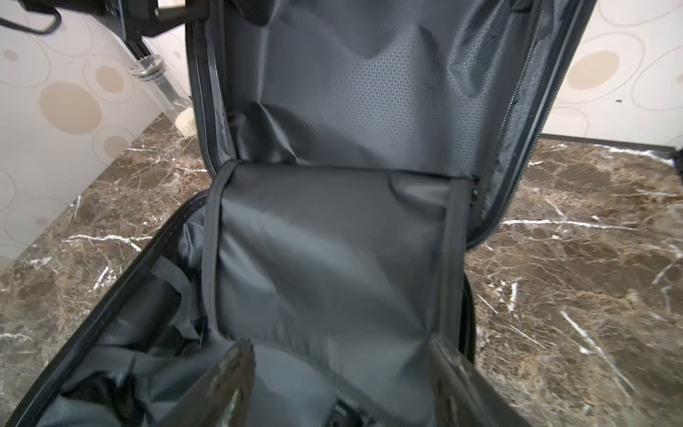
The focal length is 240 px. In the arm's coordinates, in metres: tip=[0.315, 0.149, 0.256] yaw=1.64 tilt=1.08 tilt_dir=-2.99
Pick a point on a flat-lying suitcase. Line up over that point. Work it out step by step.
Flat-lying suitcase: at (368, 110)
Where the gripper would land: (371, 378)
Offset right in the picture ≈ 0.021 m
Offset up in the picture ≈ 0.184 m
Picture right, in the arm's axes = (cos(yaw), sin(yaw)) = (cos(1.64), sin(1.64)) = (-0.069, 0.998)
Picture up, in the arm's axes = (-sin(yaw), cos(yaw)) = (-0.998, -0.069)
Move = offset right × picture right + offset up × picture up = 0.021 × (-0.069, 0.998) + 0.184 × (-0.998, -0.069) = (-0.185, 0.008) m
New position = tip + move = (0.315, 0.149) + (-0.185, 0.008) = (0.130, 0.157) m
Length of the move = √((-0.185)² + 0.008²) = 0.185 m
Lined up before the move (within 0.02 m)? 0.185 ≥ 0.02, so no
